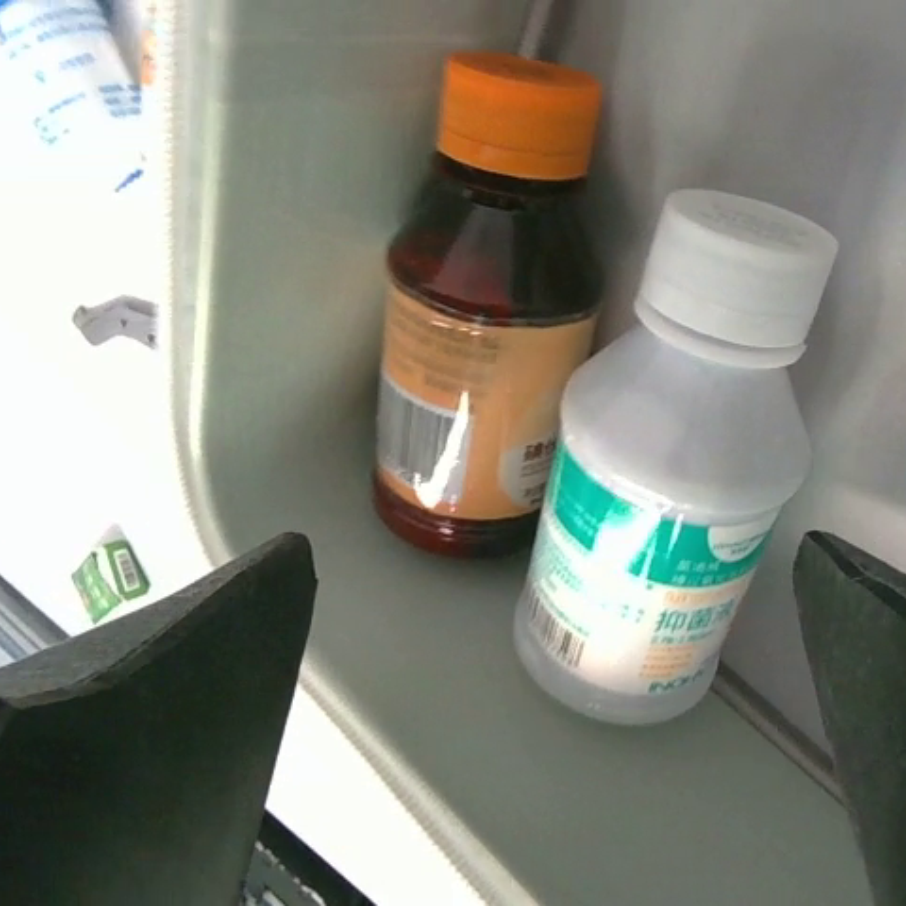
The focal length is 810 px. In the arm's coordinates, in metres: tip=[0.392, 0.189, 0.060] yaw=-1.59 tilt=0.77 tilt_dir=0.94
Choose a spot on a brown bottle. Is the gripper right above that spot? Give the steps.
Brown bottle: at (493, 268)
Where the gripper would land: (560, 542)
Error right in the image ≈ -0.023 m
Error up in the image ≈ 0.047 m
Image right, in the arm's axes = (cos(yaw), sin(yaw)) = (cos(-1.59), sin(-1.59)) = (-0.019, -1.000)
Image up, in the arm's axes = (-sin(yaw), cos(yaw)) = (1.000, -0.019)
Move = error right × image right + error up × image up = -0.023 × (-0.019, -1.000) + 0.047 × (1.000, -0.019) = (0.047, 0.022) m
Goal = tip + move = (0.392, 0.189) + (0.047, 0.022) = (0.439, 0.211) m
Length of the move = √(0.047² + 0.022²) = 0.052 m
Lined up (within 0.02 m)? 0.052 ≥ 0.02, so no
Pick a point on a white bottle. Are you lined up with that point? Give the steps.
White bottle: at (682, 467)
Where the gripper would land: (560, 542)
Error right in the image ≈ 0.022 m
Error up in the image ≈ 0.021 m
Image right, in the arm's axes = (cos(yaw), sin(yaw)) = (cos(-1.59), sin(-1.59)) = (-0.019, -1.000)
Image up, in the arm's axes = (-sin(yaw), cos(yaw)) = (1.000, -0.019)
Move = error right × image right + error up × image up = 0.022 × (-0.019, -1.000) + 0.021 × (1.000, -0.019) = (0.021, -0.022) m
Goal = tip + move = (0.392, 0.189) + (0.021, -0.022) = (0.413, 0.167) m
Length of the move = √(0.021² + (-0.022)²) = 0.030 m
Lined up (within 0.02 m)? 0.030 ≥ 0.02, so no
